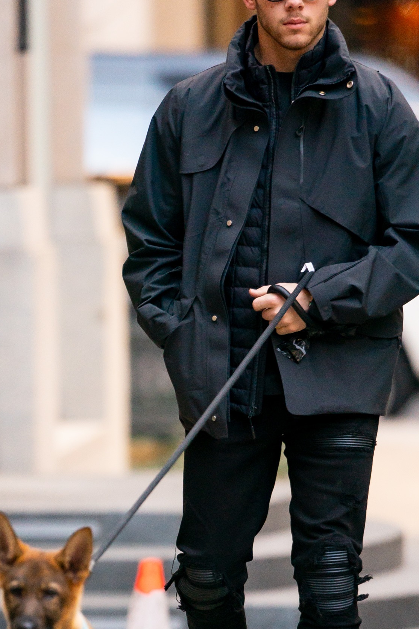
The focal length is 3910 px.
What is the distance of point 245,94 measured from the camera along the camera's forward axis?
9151mm

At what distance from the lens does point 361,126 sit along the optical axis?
29.8 ft

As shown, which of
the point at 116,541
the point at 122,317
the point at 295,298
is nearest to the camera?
the point at 295,298

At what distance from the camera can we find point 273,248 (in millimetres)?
9075

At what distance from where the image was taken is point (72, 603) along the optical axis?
8.07 m

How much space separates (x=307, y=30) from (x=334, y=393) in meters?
0.83

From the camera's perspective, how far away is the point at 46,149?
22.5m

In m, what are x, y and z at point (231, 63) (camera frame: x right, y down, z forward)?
(0.05, -0.59, 9.18)

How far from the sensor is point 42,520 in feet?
52.9

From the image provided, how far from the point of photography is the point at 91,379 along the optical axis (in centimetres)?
2278

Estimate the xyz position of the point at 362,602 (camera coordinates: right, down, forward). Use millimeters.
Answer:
(591, 1117, 15140)

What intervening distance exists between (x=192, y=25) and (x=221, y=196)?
34.4 m

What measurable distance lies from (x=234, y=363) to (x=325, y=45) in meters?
0.77

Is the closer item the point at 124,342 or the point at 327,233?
the point at 327,233

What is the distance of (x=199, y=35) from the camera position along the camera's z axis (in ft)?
143

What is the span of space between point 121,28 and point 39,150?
19.9m

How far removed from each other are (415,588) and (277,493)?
5.77ft

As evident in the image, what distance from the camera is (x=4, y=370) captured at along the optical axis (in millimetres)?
19512

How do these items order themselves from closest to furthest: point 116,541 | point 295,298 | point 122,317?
point 295,298
point 116,541
point 122,317

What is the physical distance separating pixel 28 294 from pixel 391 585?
4.50 meters

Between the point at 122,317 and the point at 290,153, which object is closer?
the point at 290,153

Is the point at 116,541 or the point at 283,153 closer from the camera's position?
the point at 283,153

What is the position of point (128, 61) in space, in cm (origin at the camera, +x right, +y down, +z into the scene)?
(-70, -216, 3345)
